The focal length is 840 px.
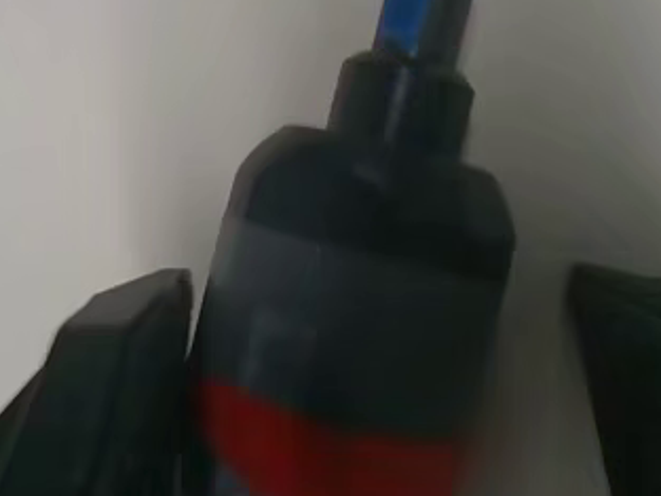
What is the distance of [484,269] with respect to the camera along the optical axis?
0.285 feet

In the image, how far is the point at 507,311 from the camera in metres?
0.100

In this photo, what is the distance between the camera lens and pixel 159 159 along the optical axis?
12.0 cm

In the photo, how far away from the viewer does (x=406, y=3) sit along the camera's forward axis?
0.091 metres

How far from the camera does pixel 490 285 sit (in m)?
0.088

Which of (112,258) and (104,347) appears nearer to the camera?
(104,347)

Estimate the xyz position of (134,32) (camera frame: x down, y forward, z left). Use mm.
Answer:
(-32, 124, 29)

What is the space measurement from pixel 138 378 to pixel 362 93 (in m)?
0.039

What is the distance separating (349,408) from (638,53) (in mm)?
52

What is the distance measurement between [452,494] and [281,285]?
30 millimetres

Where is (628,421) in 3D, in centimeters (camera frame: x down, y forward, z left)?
(1.7, 8.3, -2.9)

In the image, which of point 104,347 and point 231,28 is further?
point 231,28

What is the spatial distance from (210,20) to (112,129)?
0.022 meters

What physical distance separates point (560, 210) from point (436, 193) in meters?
0.021

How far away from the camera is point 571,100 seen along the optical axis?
0.098m

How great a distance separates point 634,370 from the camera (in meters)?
0.082

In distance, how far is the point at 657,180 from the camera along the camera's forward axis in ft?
0.310

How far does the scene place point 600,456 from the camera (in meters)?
0.094

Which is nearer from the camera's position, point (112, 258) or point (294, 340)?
point (294, 340)

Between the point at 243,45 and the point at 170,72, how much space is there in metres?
0.013

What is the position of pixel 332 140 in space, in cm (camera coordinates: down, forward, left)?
(-1.2, 9.0, 0.0)
